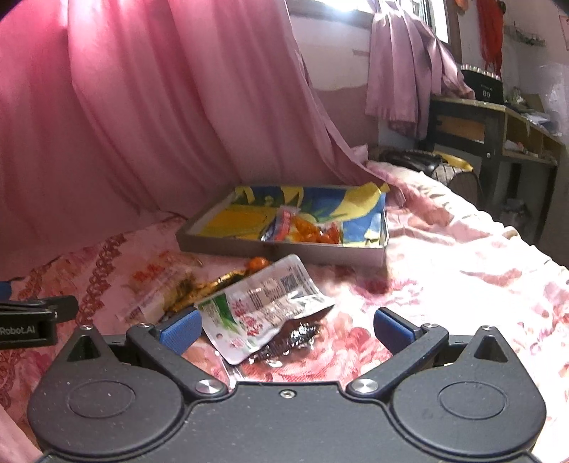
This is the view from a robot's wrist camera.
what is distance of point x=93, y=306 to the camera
31.9cm
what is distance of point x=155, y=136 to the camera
53.7cm
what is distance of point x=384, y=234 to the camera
40.9cm
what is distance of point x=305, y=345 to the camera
27.9cm
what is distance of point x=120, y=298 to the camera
34.0cm
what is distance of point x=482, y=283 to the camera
33.3cm
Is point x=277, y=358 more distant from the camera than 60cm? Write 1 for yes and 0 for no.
0
